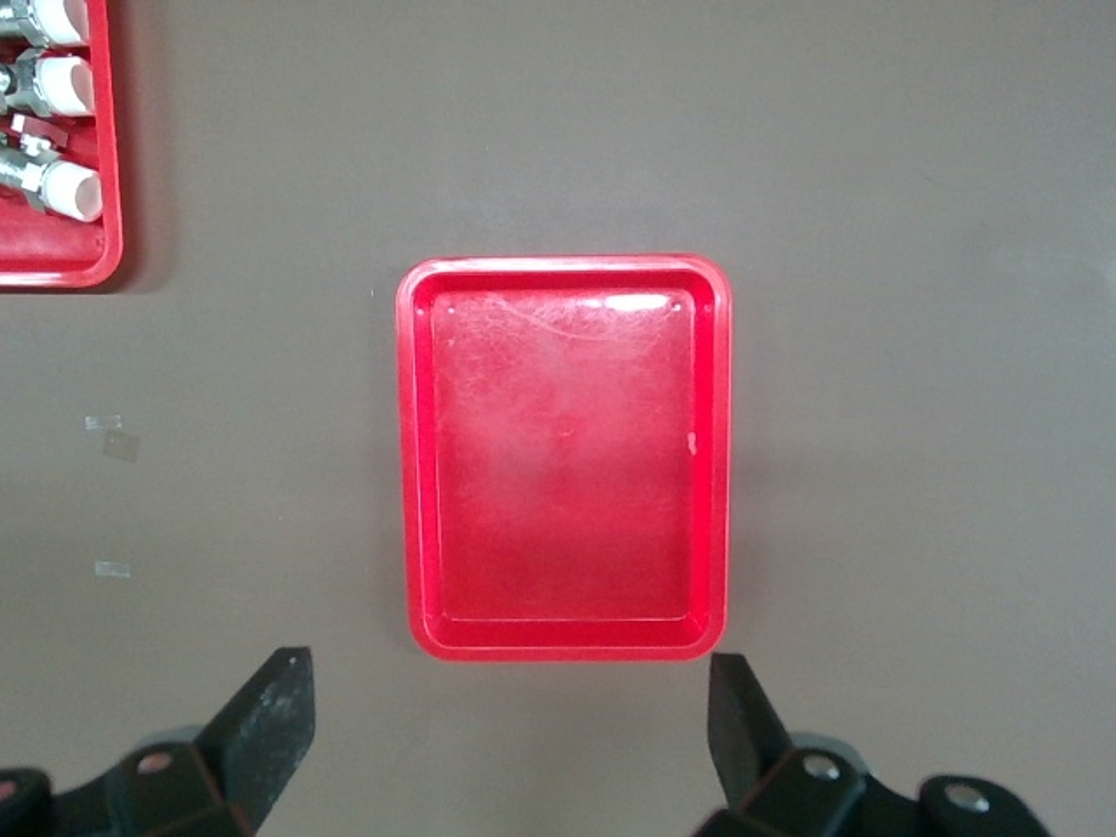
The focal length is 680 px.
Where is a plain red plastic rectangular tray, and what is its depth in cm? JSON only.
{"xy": [564, 382], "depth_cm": 56.9}
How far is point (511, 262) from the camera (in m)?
0.54
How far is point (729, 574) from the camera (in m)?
0.58
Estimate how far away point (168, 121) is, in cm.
55.1
